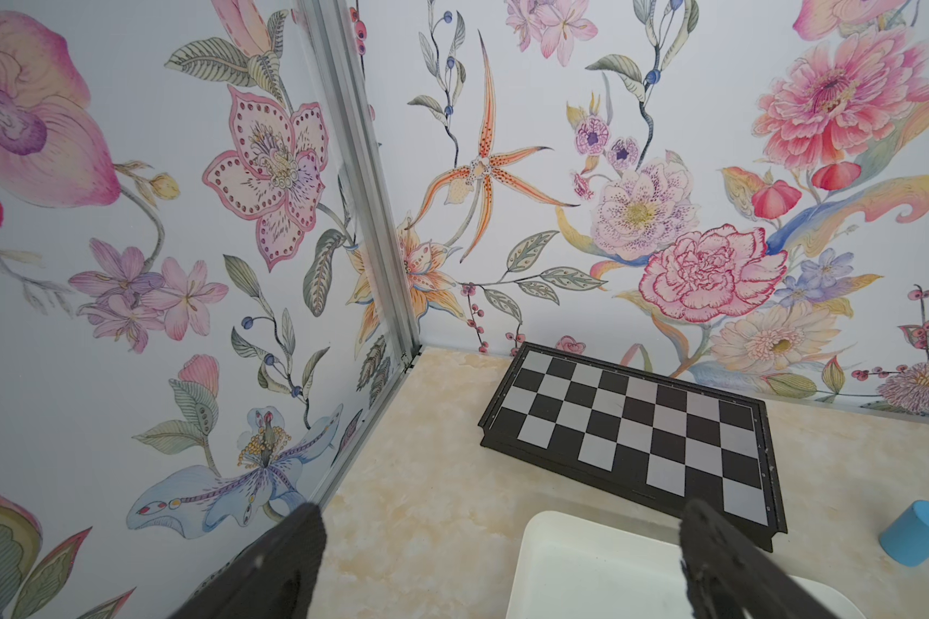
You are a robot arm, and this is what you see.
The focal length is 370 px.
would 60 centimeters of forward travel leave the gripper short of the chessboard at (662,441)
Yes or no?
No

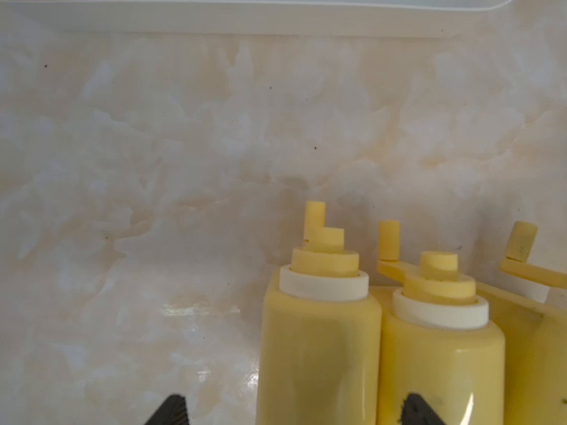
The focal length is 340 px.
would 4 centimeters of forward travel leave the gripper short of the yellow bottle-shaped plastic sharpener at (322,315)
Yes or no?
No

